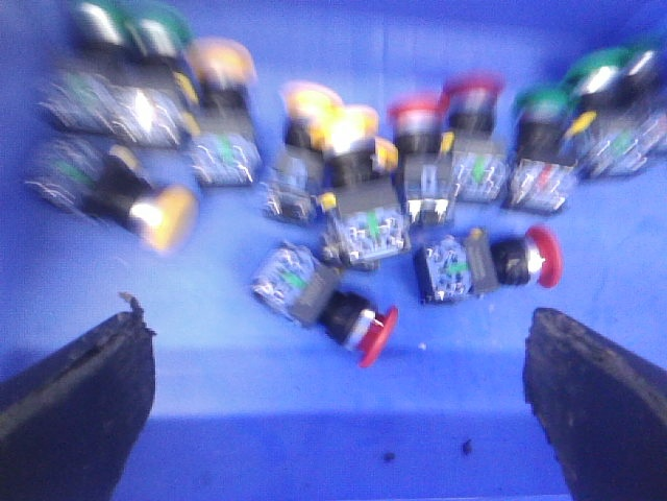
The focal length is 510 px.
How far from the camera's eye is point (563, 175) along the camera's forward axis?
31.1 centimetres

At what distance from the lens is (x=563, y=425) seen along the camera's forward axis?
0.09 metres

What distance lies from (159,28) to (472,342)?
0.839ft

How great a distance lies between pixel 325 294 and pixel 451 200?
0.09m

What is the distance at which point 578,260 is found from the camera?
327 mm

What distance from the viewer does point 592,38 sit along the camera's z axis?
362mm

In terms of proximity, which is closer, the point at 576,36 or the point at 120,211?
the point at 120,211

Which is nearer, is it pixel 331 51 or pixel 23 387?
pixel 23 387

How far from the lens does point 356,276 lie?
304 mm

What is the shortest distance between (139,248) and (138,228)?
2.5cm

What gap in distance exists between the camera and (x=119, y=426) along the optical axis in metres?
0.09

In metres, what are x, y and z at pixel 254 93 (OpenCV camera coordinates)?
(-0.050, -0.084, 0.322)

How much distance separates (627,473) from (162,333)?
25.1cm

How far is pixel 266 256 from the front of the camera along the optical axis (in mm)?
300

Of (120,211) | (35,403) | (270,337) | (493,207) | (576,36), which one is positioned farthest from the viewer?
(576,36)

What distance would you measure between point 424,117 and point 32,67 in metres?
0.21

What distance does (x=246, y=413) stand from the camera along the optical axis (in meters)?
0.28

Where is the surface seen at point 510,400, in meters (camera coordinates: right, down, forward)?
(0.102, 0.100, 0.299)

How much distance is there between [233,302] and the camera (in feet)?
0.95

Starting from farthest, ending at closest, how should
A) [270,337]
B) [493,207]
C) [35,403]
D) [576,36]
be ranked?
[576,36] → [493,207] → [270,337] → [35,403]

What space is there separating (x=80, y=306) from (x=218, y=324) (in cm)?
7.3

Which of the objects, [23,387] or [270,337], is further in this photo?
[270,337]

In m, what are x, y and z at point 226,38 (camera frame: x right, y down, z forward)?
(-0.069, -0.121, 0.330)
